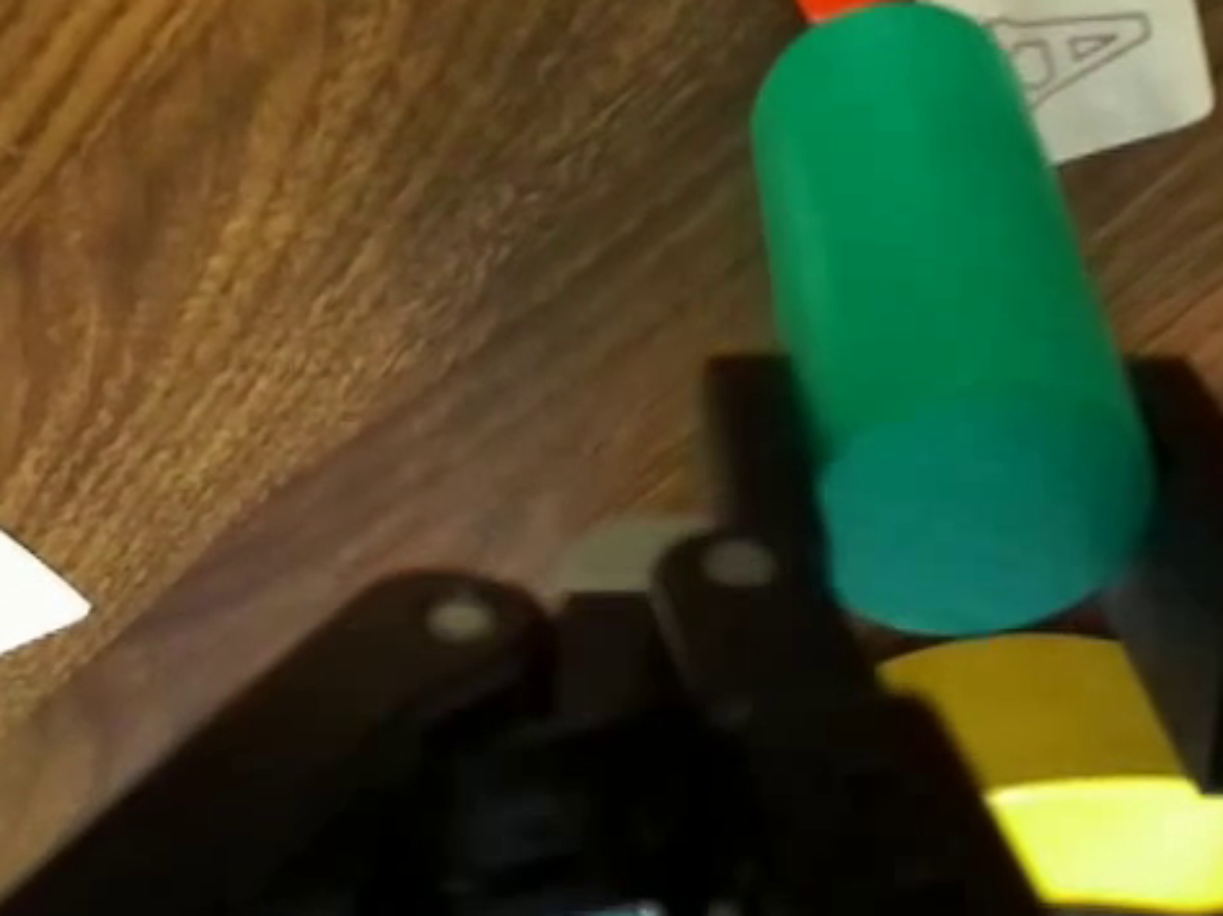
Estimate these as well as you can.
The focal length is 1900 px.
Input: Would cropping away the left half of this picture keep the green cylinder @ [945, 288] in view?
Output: yes
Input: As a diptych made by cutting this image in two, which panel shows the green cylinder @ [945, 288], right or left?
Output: right
